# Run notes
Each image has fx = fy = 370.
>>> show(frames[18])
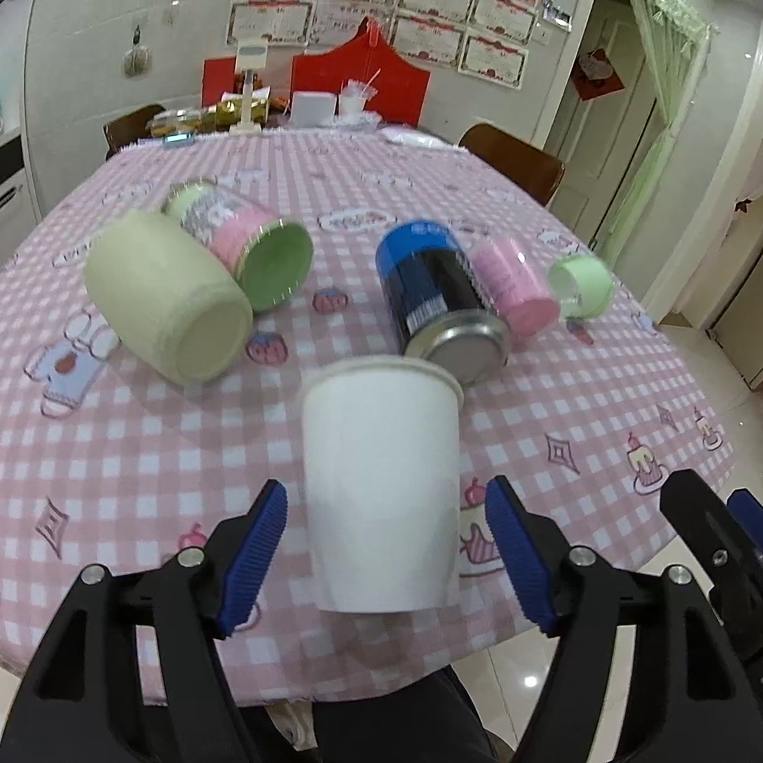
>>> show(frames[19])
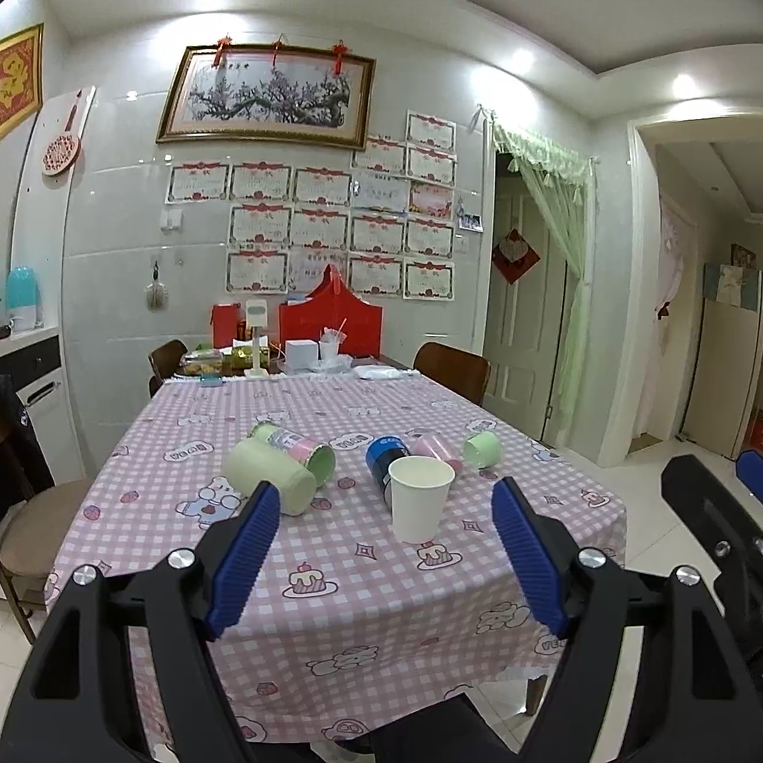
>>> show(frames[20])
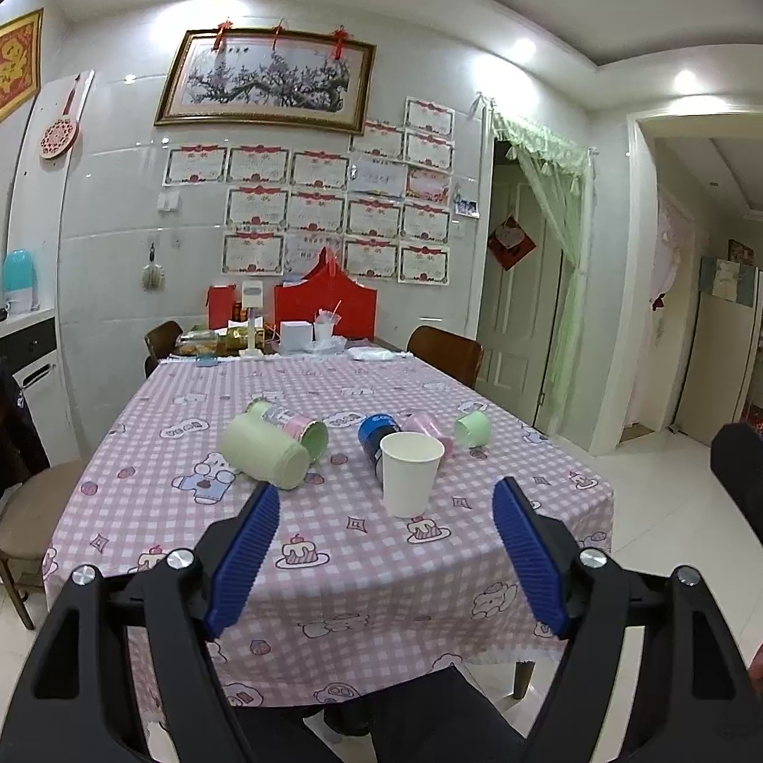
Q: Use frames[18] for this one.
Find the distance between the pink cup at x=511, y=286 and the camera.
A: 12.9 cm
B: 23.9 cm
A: B
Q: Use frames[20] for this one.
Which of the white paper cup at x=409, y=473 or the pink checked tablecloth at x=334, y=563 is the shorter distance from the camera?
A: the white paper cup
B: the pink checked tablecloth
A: B
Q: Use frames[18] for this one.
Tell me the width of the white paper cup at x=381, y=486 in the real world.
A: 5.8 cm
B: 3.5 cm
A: A
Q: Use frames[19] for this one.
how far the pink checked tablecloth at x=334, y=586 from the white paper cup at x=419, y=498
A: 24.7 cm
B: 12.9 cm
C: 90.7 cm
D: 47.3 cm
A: B
